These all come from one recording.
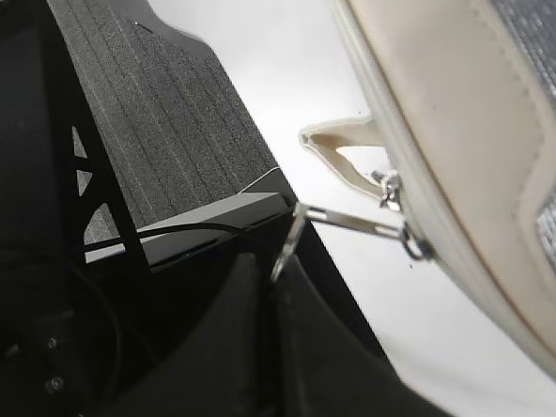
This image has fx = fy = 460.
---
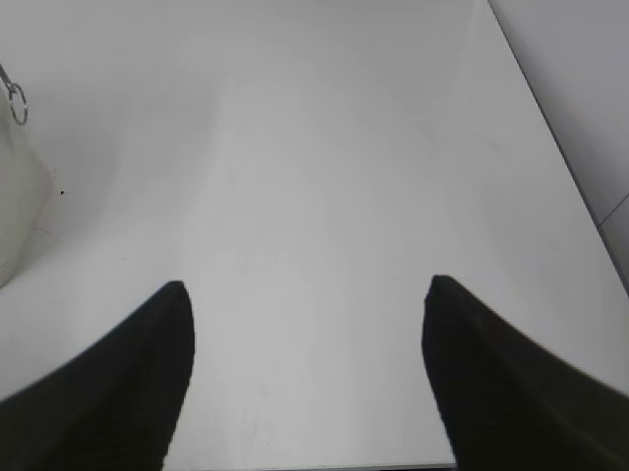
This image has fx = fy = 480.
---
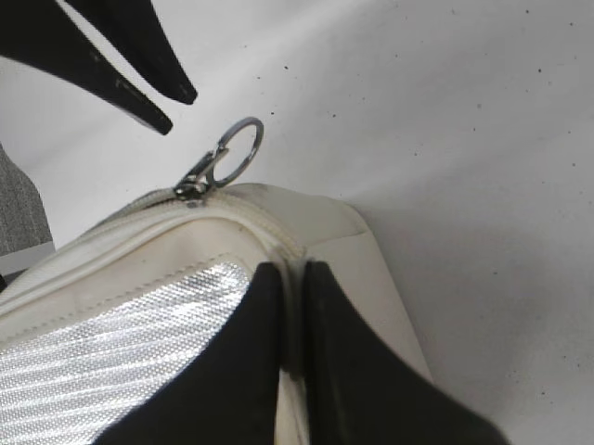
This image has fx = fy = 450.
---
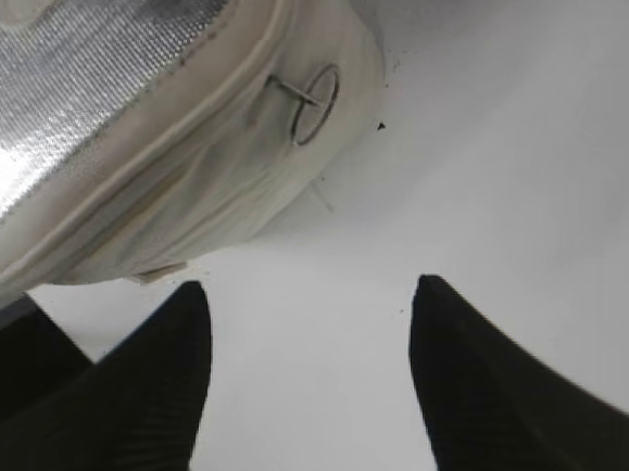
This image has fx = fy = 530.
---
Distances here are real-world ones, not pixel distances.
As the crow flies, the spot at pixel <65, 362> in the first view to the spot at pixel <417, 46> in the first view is 11.3 in.
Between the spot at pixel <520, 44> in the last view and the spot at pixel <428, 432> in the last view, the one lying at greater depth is the spot at pixel <520, 44> in the last view.
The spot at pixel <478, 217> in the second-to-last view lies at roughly 8.8 in from the camera.
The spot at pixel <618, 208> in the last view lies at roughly 8.7 in from the camera.
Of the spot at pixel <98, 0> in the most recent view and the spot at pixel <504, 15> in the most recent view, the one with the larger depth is the spot at pixel <504, 15> in the most recent view.
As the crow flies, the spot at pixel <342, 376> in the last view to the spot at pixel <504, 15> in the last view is 6.9 in.
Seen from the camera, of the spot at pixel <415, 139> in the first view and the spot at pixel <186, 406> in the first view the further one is the spot at pixel <415, 139> in the first view.
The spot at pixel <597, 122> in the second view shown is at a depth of 19.5 in.
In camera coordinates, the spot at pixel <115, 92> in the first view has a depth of 58.8 in.
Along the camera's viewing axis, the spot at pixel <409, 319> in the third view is 9.3 in out.
